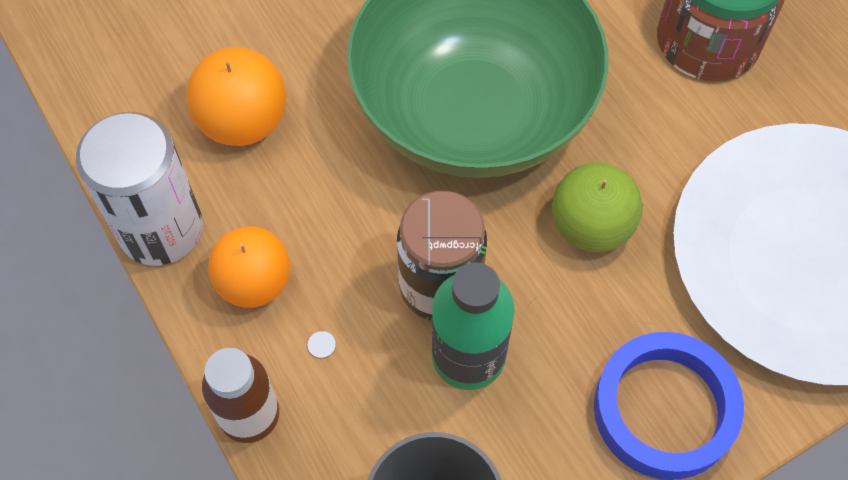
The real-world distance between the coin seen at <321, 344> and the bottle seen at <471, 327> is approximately 15.0 centimeters.
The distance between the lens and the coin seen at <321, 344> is 82.7 centimeters.
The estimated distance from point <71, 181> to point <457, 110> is 121.8 centimeters.
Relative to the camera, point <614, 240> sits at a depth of 82.4 centimeters.
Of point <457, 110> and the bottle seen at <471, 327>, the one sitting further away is point <457, 110>.
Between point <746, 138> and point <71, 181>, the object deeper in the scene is point <71, 181>.
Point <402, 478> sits 73.2 centimeters from the camera.
